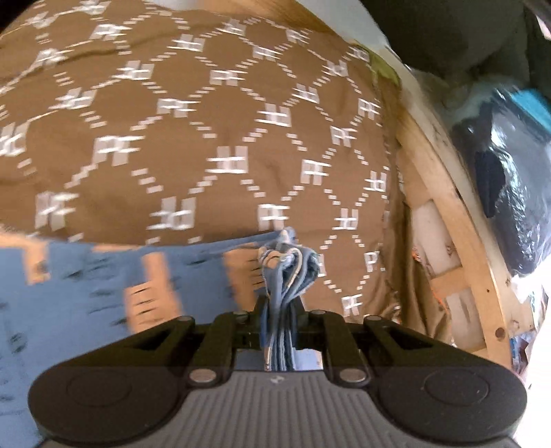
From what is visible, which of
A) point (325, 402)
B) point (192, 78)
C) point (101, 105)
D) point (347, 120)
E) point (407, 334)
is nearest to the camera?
point (325, 402)

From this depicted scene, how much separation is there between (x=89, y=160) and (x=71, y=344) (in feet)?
0.429

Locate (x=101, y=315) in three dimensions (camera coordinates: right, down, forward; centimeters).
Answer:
(-12.4, 5.3, 14.2)

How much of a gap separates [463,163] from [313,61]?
0.316 meters

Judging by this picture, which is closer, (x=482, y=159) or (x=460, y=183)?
(x=482, y=159)

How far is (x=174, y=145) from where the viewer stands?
7.45 inches

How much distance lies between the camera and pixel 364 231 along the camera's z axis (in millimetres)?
318

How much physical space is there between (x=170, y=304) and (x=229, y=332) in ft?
0.394

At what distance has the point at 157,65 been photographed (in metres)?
0.199

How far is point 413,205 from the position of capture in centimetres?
45.4

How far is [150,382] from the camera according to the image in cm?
5.3

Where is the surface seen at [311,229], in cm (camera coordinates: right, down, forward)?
(3.6, -1.1, 27.8)

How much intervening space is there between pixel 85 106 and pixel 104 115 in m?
0.024

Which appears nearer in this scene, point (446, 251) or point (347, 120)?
point (347, 120)

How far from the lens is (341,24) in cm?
37.8

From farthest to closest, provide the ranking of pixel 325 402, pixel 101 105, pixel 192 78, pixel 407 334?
1. pixel 192 78
2. pixel 101 105
3. pixel 407 334
4. pixel 325 402

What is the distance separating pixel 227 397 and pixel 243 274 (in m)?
0.176

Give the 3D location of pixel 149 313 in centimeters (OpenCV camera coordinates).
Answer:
(-9.7, 5.5, 16.9)

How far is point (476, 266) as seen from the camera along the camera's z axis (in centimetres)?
37.4

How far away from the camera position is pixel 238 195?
0.224 m

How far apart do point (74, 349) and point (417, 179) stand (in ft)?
1.809

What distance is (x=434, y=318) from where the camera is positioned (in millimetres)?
298

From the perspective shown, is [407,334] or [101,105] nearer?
[407,334]
